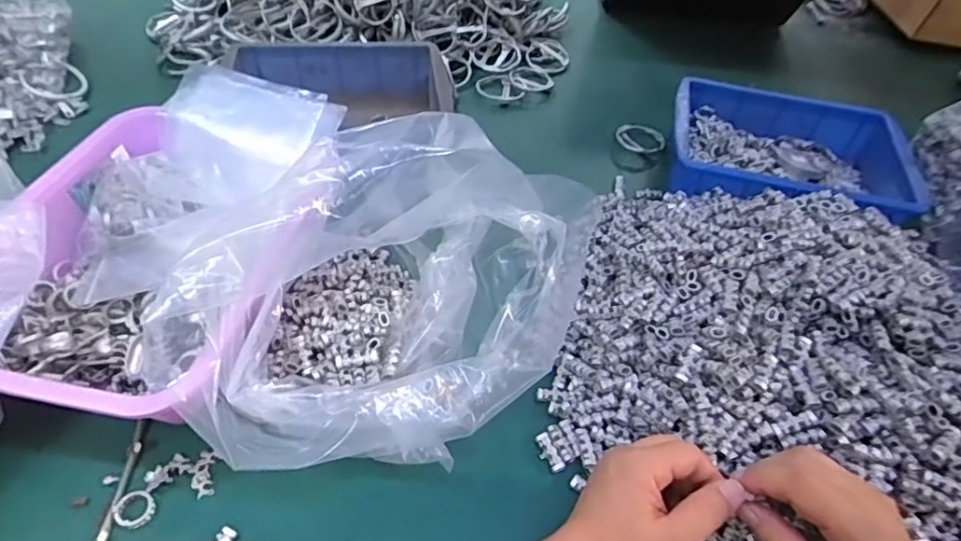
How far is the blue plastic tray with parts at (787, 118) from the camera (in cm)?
65.5
